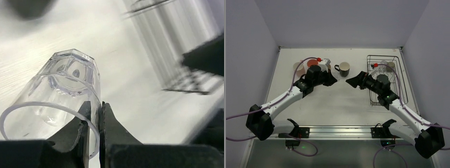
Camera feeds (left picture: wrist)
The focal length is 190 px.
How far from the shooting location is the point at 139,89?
41.5 cm

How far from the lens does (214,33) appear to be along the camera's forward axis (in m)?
0.592

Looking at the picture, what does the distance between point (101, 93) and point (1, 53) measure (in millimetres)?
183

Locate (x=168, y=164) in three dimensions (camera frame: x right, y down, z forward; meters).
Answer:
(0.010, 0.014, 0.033)

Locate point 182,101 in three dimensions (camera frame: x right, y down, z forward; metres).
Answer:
(0.179, 0.043, 0.481)

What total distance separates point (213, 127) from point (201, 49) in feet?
1.267

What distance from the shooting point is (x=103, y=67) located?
0.375m

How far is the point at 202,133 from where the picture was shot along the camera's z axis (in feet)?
1.624

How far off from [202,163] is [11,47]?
32.3 centimetres

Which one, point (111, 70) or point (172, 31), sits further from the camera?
point (172, 31)

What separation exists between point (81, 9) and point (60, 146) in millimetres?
344

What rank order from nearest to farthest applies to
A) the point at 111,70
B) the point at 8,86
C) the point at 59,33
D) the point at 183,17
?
the point at 8,86, the point at 59,33, the point at 111,70, the point at 183,17

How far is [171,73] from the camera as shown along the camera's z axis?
470 millimetres

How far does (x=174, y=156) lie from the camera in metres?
0.034

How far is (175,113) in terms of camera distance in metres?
0.462

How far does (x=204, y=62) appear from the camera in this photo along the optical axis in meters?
0.206

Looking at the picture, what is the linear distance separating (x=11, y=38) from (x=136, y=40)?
0.255m

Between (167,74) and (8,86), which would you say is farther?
(167,74)

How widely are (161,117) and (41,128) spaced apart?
340 millimetres

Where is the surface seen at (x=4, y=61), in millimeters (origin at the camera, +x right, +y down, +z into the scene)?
(-167, -36, 287)

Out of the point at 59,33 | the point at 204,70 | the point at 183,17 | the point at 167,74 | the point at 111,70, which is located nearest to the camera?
the point at 204,70

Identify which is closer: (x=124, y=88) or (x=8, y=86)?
(x=8, y=86)

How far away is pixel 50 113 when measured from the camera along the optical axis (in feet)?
0.478
